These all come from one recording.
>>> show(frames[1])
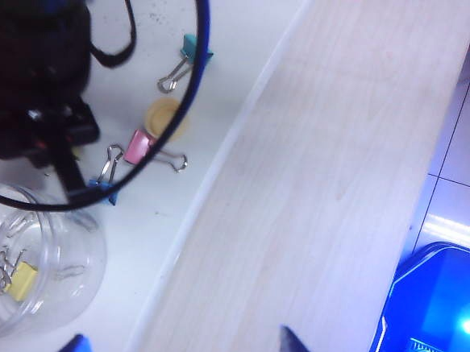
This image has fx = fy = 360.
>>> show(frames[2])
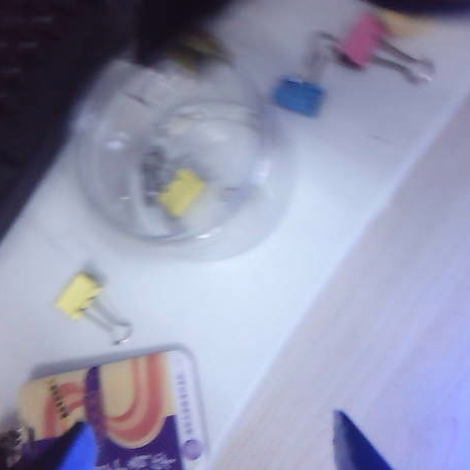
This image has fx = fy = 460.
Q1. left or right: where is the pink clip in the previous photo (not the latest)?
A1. left

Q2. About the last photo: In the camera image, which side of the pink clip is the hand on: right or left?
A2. left

